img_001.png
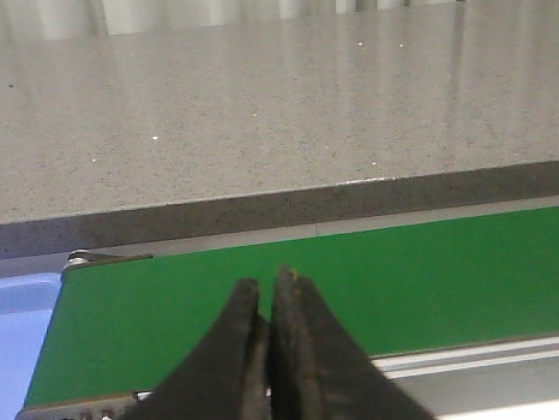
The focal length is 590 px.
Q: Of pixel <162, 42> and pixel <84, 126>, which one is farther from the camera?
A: Pixel <162, 42>
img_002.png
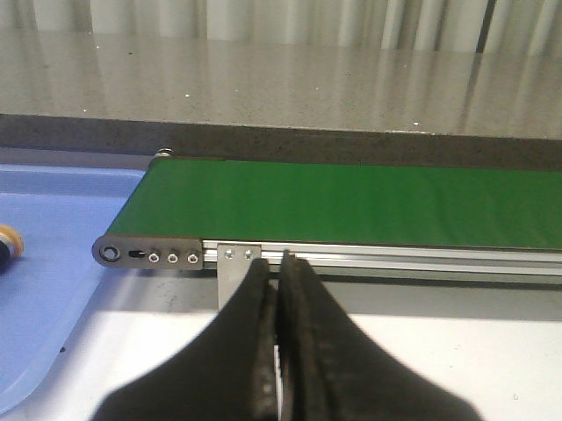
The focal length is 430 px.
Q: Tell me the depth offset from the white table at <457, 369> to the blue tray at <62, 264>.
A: Roughly 84 mm
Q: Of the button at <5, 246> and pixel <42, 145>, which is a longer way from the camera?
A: Pixel <42, 145>
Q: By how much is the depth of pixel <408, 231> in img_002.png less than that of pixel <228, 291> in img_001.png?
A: 133 mm
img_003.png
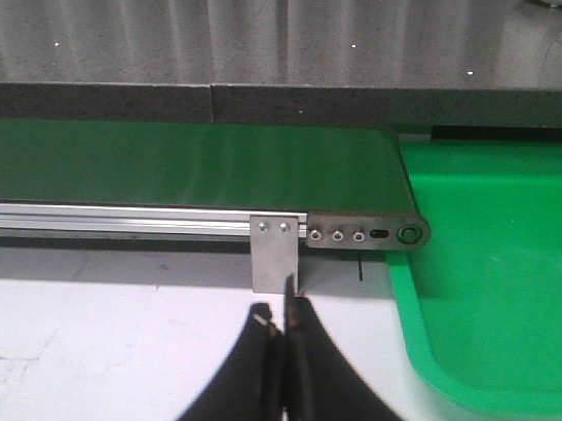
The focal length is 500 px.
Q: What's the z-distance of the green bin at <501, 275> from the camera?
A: Roughly 390 mm
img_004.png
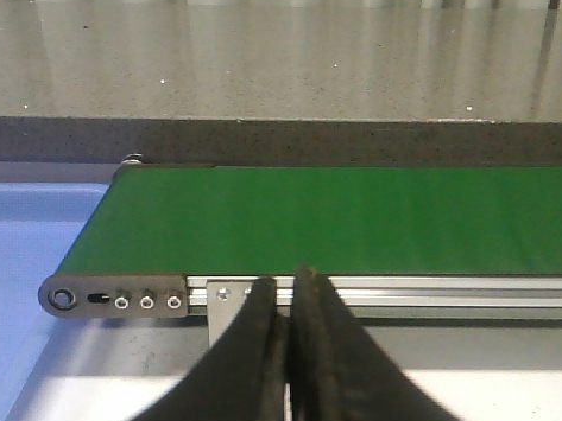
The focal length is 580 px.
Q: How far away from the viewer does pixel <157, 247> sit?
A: Roughly 359 mm
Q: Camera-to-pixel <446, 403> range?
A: Roughly 341 mm
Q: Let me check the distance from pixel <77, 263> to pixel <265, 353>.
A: Roughly 278 mm
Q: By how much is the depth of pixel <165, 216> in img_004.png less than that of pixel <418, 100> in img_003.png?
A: 101 mm
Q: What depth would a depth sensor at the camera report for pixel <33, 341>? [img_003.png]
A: Roughly 337 mm
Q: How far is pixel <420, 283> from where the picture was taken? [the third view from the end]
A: Roughly 400 mm
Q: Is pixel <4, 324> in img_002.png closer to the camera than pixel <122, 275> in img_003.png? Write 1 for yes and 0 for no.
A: 1
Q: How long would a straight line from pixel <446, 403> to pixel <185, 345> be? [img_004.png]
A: Roughly 163 mm
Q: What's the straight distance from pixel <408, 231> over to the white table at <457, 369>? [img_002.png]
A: Roughly 105 mm
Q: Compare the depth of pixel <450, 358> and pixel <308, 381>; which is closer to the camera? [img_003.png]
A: Pixel <308, 381>
